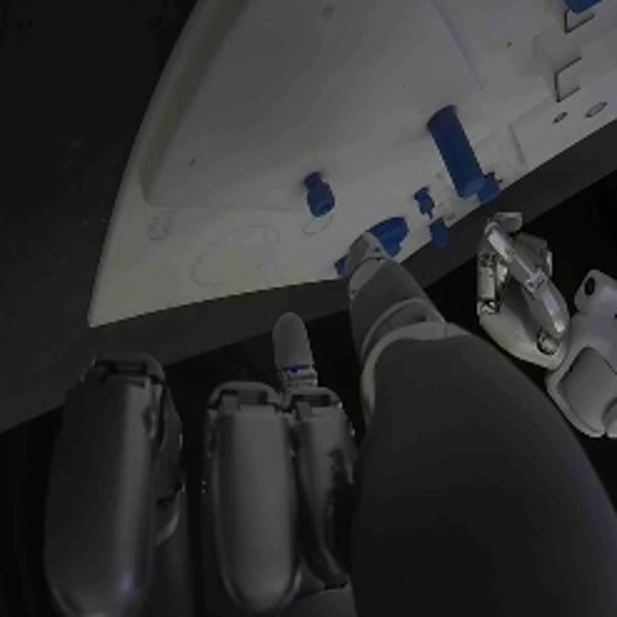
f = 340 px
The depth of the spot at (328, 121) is 5.3 in.
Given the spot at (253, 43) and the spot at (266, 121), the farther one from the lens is the spot at (266, 121).
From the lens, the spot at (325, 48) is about 4.0 in away.
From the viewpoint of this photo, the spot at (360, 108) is 5.3 in away.
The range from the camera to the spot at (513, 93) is 7.2 in.
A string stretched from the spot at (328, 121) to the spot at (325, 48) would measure 1.3 in.
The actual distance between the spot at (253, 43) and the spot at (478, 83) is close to 4.7 in.
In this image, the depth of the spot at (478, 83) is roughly 5.8 in.
